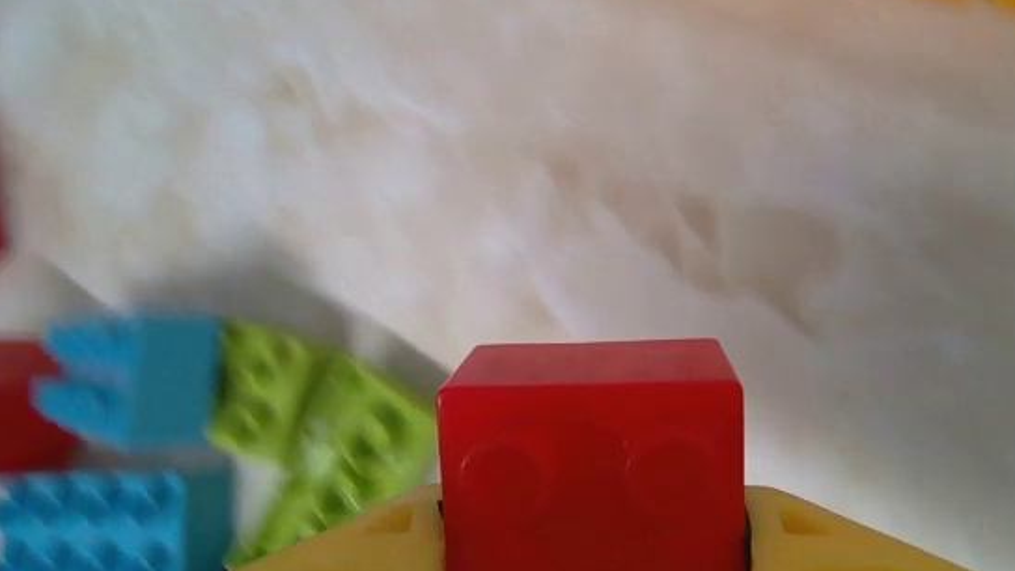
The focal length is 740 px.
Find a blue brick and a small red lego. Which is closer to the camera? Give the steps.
Blue brick: at (137, 387), depth: about 16.8 cm
Small red lego: at (597, 517), depth: about 7.7 cm
Comparison: 7.7 < 16.8
Answer: small red lego
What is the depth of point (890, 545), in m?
0.074
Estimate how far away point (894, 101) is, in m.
0.170
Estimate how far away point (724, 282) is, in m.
0.176
